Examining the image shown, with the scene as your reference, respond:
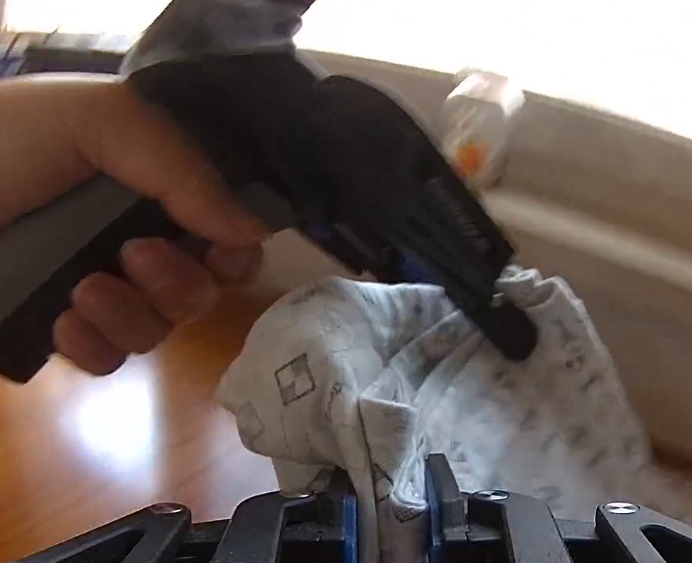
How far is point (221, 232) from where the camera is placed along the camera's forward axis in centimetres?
17.3

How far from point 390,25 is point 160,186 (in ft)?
1.406

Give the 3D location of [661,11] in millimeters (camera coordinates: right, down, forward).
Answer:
(250, -227, 403)

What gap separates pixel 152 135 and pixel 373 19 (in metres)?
0.433

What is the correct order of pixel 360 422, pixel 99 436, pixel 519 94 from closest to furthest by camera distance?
pixel 360 422
pixel 99 436
pixel 519 94

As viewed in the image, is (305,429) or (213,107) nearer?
(305,429)

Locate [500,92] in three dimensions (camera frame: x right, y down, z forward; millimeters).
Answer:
(100, -127, 374)

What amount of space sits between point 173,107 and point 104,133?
2.1 cm

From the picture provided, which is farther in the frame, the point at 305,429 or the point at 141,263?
the point at 141,263

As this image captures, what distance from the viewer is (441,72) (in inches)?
18.60

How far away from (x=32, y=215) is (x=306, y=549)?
0.438ft

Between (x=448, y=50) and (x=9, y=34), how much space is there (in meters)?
0.939

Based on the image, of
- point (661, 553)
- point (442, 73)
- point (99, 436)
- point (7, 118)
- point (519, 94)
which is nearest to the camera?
point (661, 553)

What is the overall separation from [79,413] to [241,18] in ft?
0.695

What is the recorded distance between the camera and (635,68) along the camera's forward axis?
0.422 metres

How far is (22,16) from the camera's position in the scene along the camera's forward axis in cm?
94.8

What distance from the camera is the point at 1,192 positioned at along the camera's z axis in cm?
15.7

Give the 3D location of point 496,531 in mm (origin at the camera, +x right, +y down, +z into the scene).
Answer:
(24, 40, 87)

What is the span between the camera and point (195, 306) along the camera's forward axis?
0.600ft

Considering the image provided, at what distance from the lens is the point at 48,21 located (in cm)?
89.5

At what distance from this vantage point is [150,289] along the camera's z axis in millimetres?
174

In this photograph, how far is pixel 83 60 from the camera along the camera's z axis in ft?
1.654

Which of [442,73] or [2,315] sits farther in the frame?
[442,73]
